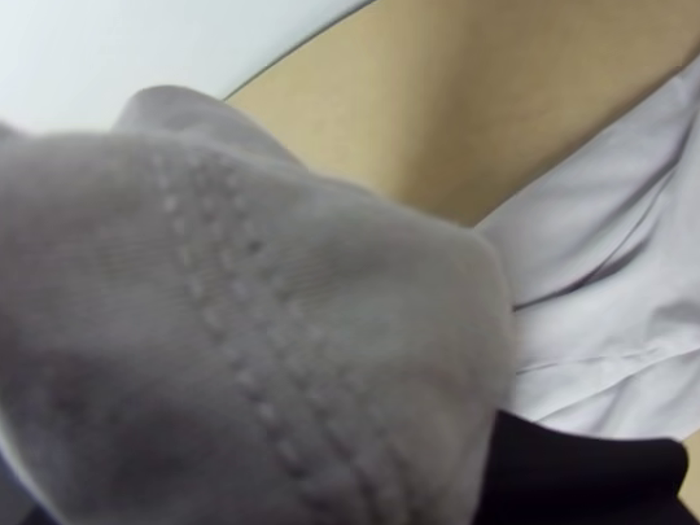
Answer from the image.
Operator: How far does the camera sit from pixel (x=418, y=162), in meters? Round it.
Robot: Pixel (x=418, y=162) sits about 0.30 meters away.
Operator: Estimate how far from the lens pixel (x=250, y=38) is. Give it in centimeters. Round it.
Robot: Maybe 33 centimeters.
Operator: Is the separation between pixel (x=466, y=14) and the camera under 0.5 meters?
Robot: yes
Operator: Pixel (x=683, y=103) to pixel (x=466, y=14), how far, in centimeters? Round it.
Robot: About 16 centimeters.
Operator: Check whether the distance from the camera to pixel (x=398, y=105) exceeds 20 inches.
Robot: no
